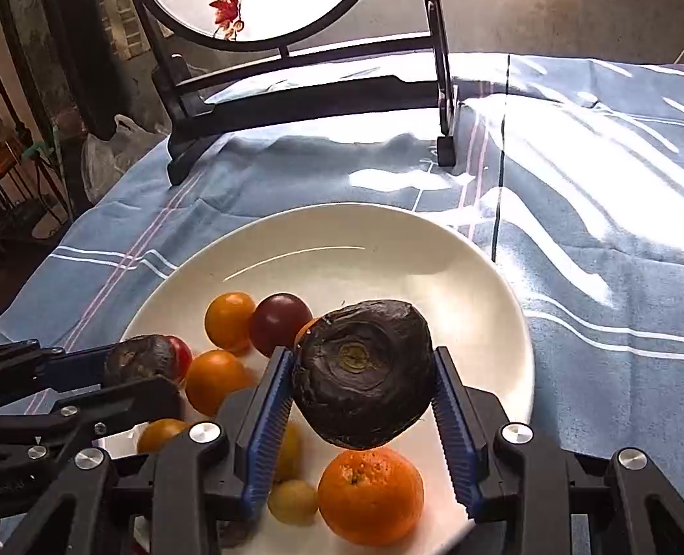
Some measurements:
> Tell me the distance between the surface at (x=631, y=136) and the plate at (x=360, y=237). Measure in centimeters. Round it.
31 centimeters
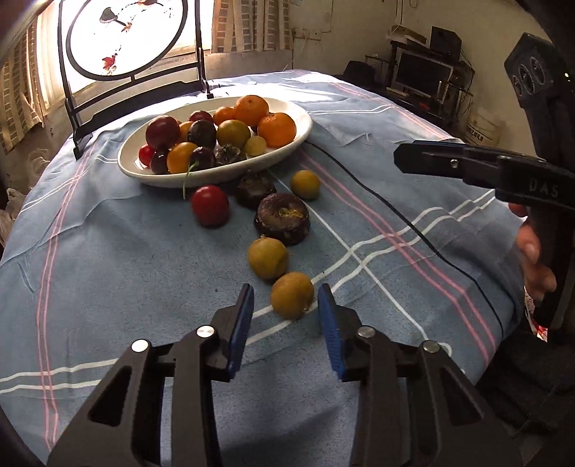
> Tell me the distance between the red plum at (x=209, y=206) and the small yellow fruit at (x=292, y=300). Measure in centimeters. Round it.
9 centimeters
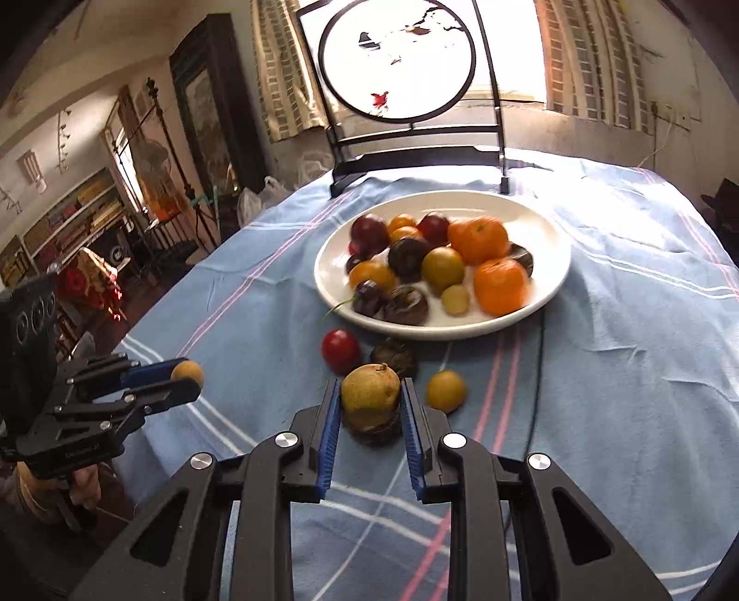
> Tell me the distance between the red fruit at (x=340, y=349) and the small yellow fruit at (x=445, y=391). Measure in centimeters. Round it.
8 centimeters
